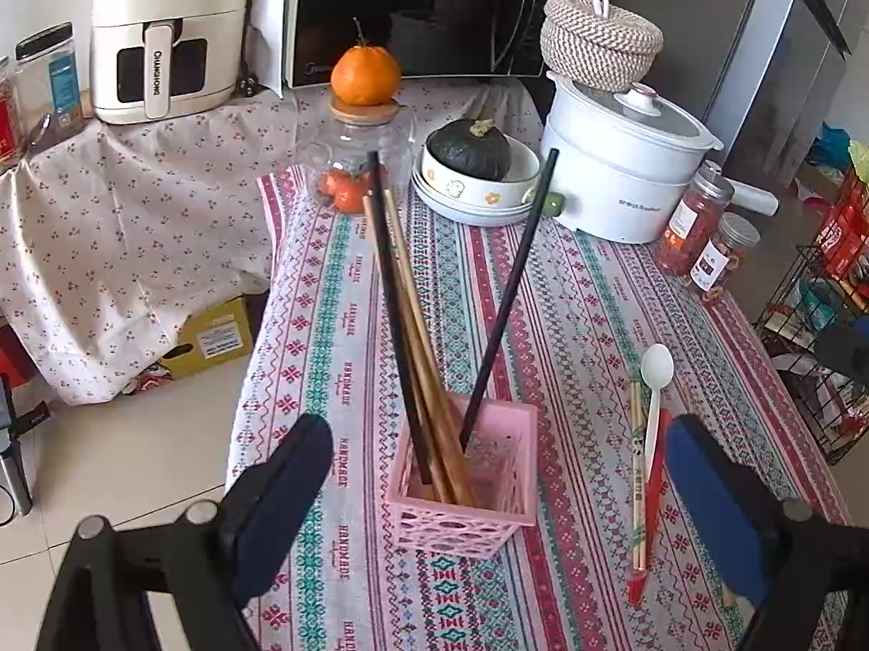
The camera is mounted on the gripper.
Question: Is the squash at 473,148 thinner than 240mm in width? (Y/N)
Answer: Y

Question: The pink basket at 501,449 doesn't move. Which direction in the frame, up or down, does the squash have to travel to reach it?
Answer: down

Question: As the frame is displayed, does the white pot at 632,148 sit down or up from the pink basket at 501,449?
Answer: up

Question: Seen from the camera, does the pink basket at 501,449 appear closer or farther than the white pot at 632,148?
Answer: closer

Question: Using the wrist camera's axes, express the position of the white spoon at 657,368 relative to the white pot at 632,148 as left/right, up/down and forward/back distances. Report lengths in millimetres. Positive means right and up and forward.
Answer: 5, -248, -51

